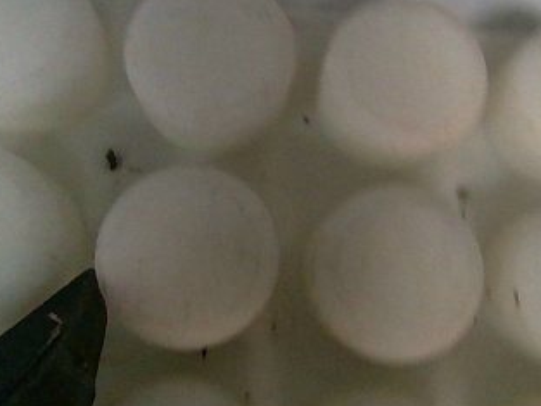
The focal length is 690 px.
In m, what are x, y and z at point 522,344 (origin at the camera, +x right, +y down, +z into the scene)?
(0.040, 0.022, 0.108)

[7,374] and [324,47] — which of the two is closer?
[7,374]

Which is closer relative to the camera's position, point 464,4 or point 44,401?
point 44,401

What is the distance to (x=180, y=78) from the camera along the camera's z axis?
99 mm

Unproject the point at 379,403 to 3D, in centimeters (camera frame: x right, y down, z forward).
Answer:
(1.6, 2.8, 9.9)

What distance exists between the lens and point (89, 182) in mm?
111

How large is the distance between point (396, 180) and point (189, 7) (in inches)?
1.70

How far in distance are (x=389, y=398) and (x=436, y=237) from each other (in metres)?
0.024

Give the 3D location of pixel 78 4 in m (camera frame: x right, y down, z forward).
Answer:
(-0.029, -0.030, 0.103)

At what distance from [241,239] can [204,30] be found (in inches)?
1.22

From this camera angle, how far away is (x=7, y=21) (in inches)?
3.91

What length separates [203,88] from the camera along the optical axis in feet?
0.325

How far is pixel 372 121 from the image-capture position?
0.335 ft

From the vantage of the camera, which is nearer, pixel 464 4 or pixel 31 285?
pixel 31 285

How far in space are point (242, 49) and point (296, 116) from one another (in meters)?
0.017

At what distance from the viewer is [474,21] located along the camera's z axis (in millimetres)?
127

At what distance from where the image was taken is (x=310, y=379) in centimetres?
10.8

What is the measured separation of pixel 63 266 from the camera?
0.103m

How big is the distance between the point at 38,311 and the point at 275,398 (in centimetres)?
3.8

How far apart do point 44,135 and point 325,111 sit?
45 millimetres

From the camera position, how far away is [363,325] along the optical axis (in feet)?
0.320
